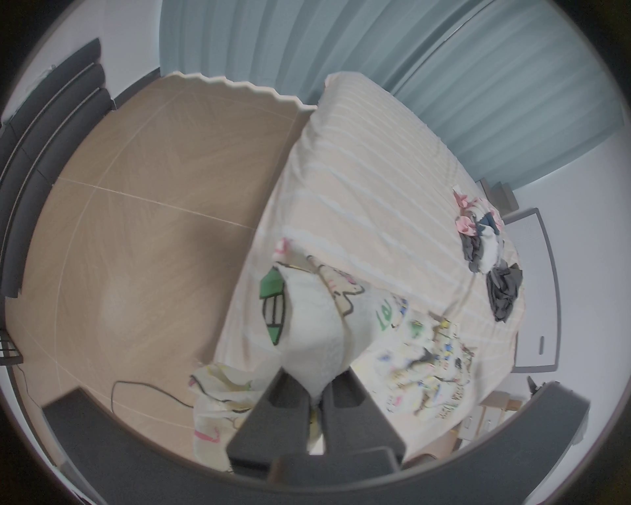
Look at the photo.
Do you think the surface at [227, 199] or the surface at [329, 139] is closer to the camera? Answer: surface at [329, 139]
Report the depth value at the surface at [238, 138]. I need it in centimeters. A rough figure will do. Just the number. Answer: 73
What's nearer the camera in this picture, the surface at [351, 110] or the surface at [239, 309]? Answer: surface at [239, 309]
